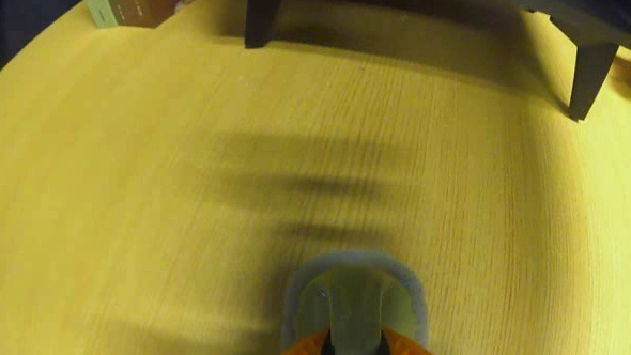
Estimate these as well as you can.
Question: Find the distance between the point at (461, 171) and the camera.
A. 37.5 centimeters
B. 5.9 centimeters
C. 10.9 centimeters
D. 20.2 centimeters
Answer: D

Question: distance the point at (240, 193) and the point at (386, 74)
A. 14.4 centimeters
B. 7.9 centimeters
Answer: A

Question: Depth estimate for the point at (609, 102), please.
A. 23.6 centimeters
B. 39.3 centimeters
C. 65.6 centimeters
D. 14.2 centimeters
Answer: A

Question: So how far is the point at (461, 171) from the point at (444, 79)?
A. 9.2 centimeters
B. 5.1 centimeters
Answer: A

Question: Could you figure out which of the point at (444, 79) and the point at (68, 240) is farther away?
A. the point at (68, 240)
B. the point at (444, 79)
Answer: B

